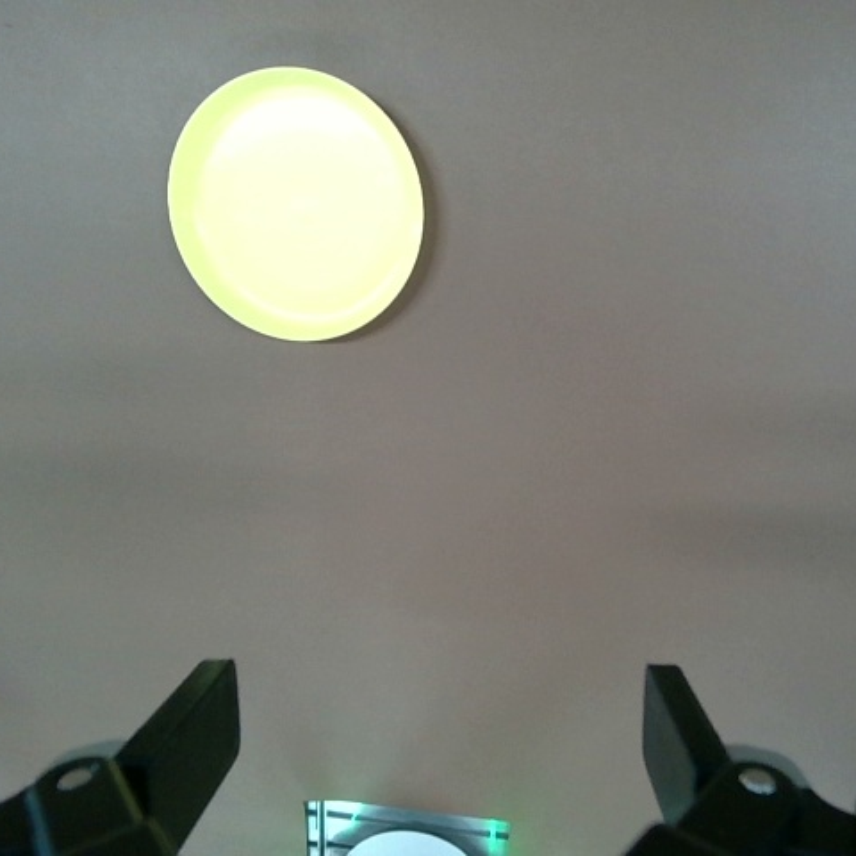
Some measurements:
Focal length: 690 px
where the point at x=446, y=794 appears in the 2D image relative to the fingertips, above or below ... below
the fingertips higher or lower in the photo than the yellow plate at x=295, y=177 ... lower
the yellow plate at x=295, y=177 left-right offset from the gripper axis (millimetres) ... left: 129
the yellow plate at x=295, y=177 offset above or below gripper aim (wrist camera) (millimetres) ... up: 202
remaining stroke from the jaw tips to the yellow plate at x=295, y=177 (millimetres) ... 355
